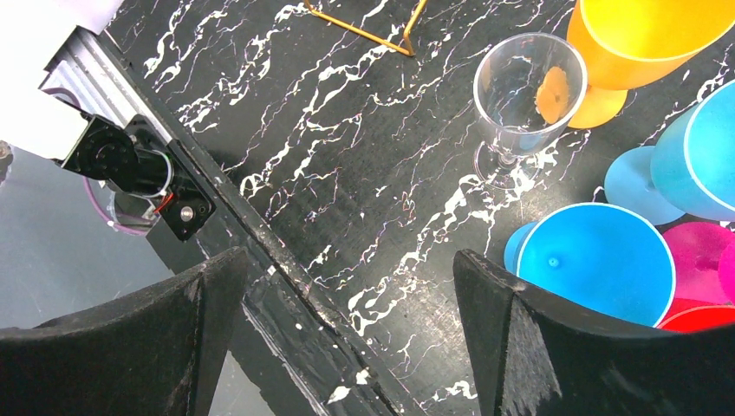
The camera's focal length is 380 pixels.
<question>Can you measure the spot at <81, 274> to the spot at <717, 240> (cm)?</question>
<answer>78 cm</answer>
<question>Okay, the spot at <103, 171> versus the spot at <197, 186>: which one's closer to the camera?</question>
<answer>the spot at <103, 171></answer>
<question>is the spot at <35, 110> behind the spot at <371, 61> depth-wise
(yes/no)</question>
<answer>no</answer>
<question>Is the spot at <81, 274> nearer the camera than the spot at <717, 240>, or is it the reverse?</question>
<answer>the spot at <717, 240></answer>
